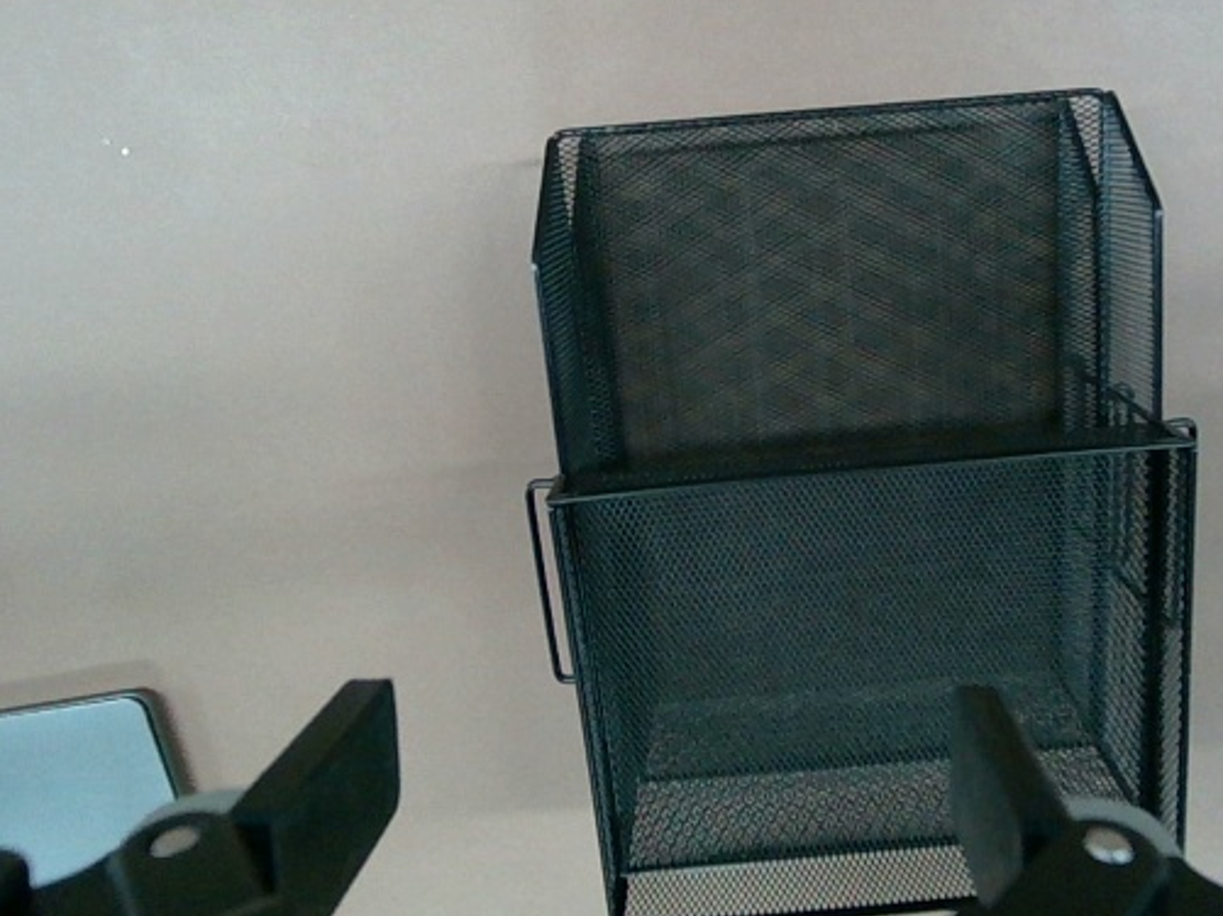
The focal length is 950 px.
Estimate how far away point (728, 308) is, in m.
0.492
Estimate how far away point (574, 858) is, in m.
0.566
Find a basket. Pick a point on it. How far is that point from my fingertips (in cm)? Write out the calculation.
Where the fingertips would meet: pixel (683, 709), depth ≈ 16.4 cm
Basket: pixel (877, 472), depth ≈ 34.9 cm
Forward = object depth - fingertip depth = 34.9 - 16.4 = 18.5 cm
Right of the fingertips ≈ 5.9 cm
Down from the fingertips ≈ -2.0 cm
Straight-line distance = √(forward² + right² + down²) = √(18.5² + 5.9² + (-2.0)²) = 19.5 cm
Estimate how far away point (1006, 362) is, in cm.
50.0
